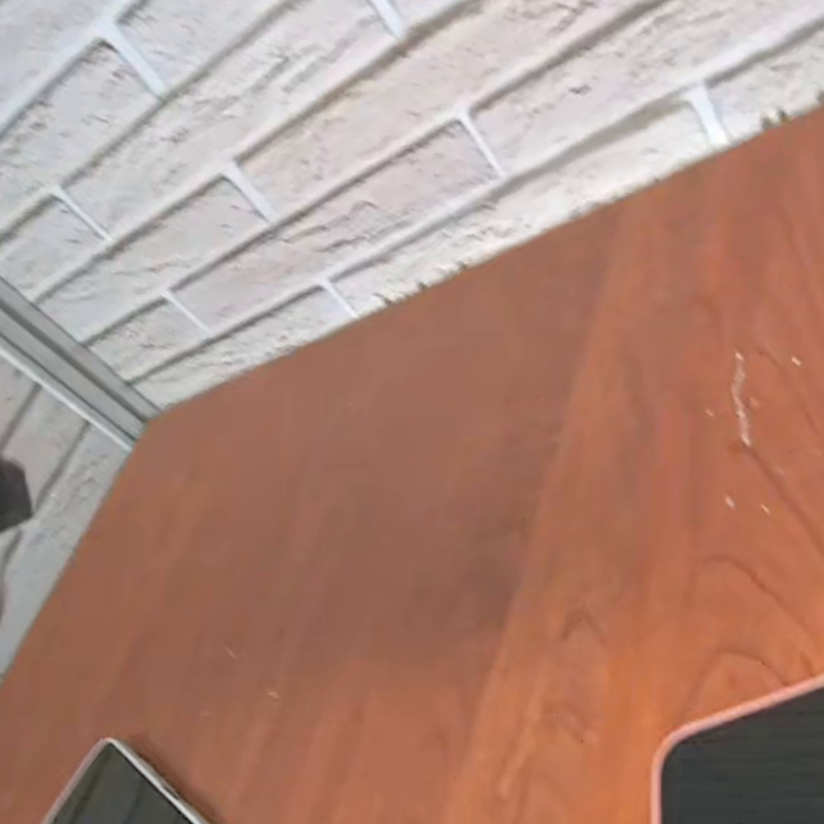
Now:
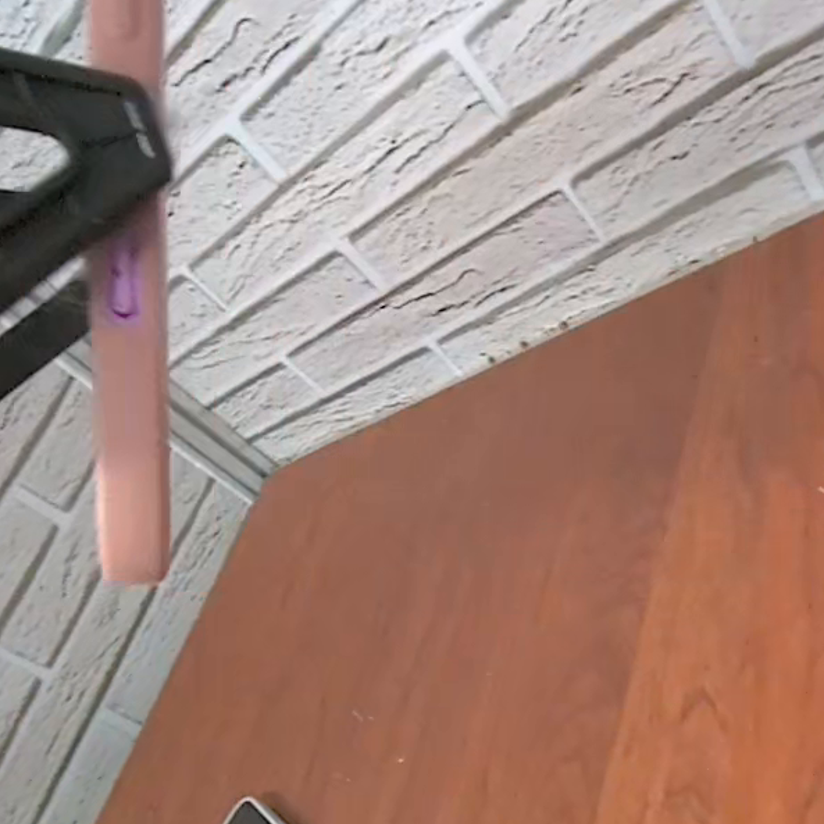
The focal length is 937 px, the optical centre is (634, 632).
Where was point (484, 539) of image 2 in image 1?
[370, 475]
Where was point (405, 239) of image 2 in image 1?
[295, 166]
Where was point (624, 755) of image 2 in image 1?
[502, 678]
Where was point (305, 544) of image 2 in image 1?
[184, 487]
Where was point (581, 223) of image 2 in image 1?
[480, 157]
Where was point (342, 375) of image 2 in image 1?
[229, 314]
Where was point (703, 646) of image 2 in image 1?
[586, 569]
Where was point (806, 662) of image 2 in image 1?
[687, 578]
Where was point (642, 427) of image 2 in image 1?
[535, 360]
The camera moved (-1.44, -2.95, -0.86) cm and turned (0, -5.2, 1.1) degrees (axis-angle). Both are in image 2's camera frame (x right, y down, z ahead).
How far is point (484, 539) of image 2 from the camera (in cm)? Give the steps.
Same point in image 1: (370, 475)
Lens distortion: small, but non-square pixels can throw off triangulation
Depth ≈ 55.6 cm
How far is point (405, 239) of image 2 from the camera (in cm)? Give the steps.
Same point in image 1: (295, 166)
Lens distortion: small, but non-square pixels can throw off triangulation
Depth ≈ 62.2 cm
